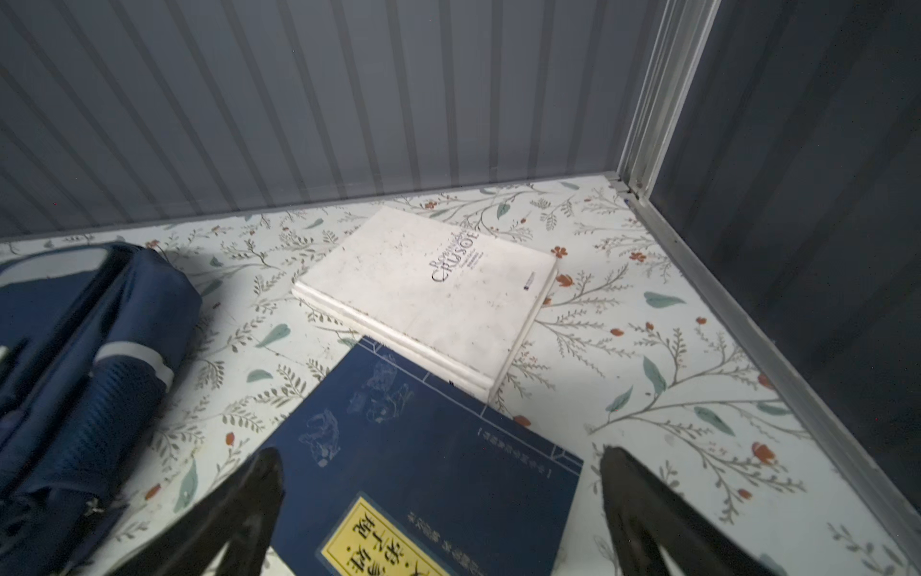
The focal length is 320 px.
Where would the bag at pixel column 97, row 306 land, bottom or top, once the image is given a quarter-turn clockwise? top
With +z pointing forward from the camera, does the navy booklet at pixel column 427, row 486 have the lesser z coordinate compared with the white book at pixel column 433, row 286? yes
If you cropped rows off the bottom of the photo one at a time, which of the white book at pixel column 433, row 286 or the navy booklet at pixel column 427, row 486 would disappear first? the navy booklet
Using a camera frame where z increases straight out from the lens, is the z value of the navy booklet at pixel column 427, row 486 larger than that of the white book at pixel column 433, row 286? no
